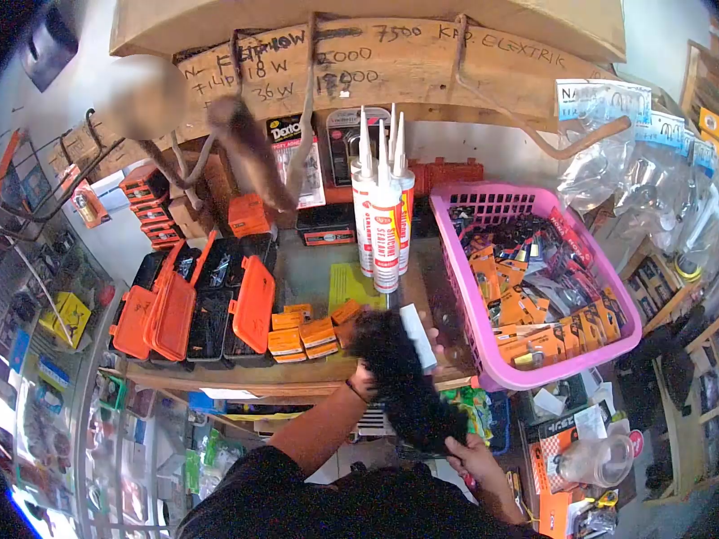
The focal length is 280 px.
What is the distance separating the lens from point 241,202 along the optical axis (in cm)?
55.7

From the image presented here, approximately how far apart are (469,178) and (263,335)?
56.1 cm

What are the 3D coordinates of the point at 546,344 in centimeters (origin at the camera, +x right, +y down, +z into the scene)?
(26.6, 10.8, 31.8)

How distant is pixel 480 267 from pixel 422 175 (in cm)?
29.3

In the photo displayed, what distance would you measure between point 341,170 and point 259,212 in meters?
0.200

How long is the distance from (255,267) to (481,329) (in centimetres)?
34.4

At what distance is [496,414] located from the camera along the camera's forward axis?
2.319 ft

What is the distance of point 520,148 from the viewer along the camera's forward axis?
54.1 centimetres

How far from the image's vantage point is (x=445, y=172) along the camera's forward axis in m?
0.603

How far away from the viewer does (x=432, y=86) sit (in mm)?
192

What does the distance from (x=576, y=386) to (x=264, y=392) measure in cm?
93.9

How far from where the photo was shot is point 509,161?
22.43 inches

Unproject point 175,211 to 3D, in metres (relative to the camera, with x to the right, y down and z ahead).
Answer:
(-0.410, -0.130, 0.506)

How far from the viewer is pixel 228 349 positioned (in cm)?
42.4

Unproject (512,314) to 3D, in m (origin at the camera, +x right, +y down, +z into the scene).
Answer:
(0.234, 0.069, 0.373)

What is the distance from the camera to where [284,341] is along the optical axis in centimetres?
40.7

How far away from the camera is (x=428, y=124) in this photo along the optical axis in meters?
0.533
